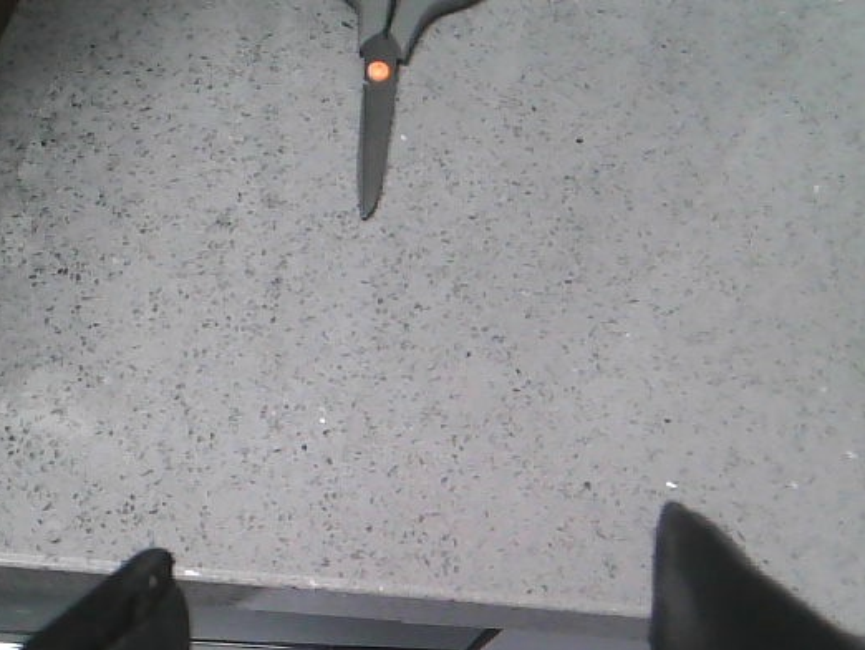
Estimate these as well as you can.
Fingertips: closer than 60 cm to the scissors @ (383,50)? Yep.
